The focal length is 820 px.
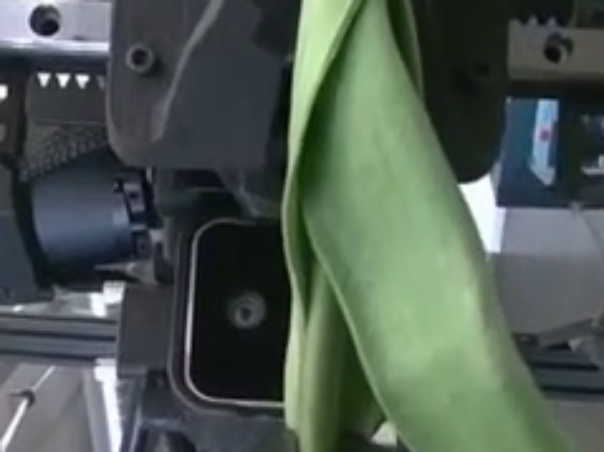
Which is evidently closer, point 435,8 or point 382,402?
point 382,402

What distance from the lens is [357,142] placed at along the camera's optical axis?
94 millimetres

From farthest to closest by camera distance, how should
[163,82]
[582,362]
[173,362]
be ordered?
1. [582,362]
2. [173,362]
3. [163,82]

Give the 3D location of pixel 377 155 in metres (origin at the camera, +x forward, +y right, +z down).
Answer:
(0.094, 0.008, -0.008)

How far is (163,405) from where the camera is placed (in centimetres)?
17.1

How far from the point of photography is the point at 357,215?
0.094 meters

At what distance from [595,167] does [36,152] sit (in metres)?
0.119

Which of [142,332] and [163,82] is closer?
[163,82]

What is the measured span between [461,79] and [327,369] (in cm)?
7.0

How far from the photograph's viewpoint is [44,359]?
0.649 metres

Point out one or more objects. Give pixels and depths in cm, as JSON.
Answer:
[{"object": "green leaf", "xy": [375, 188], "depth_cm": 9.4}]

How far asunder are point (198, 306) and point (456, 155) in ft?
0.203

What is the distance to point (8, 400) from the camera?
3.582m

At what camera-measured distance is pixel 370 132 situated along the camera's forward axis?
94 millimetres

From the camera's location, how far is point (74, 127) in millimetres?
175

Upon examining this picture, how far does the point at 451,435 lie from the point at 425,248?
2.1 centimetres

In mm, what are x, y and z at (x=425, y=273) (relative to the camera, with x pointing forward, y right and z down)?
(91, 13, 5)

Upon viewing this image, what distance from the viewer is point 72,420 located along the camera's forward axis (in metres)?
3.769
